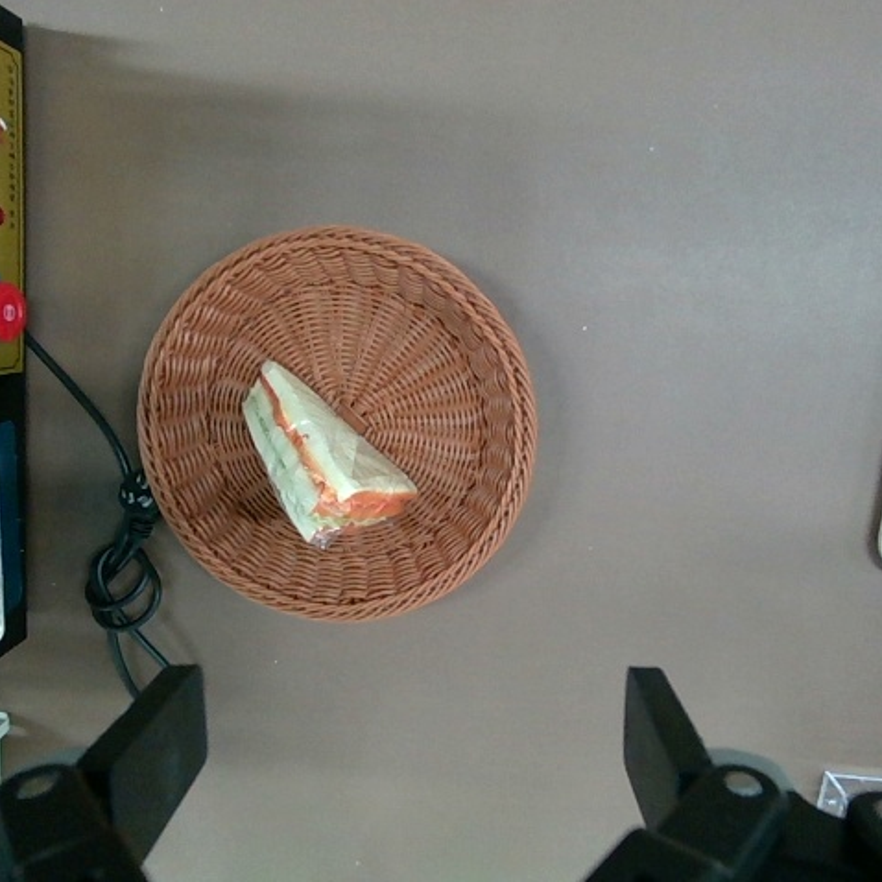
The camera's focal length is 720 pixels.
With the gripper opened to 20 cm, will the reddish-brown basket fit between the fingers?

no

i need the depth for the tabletop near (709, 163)

53.9 cm

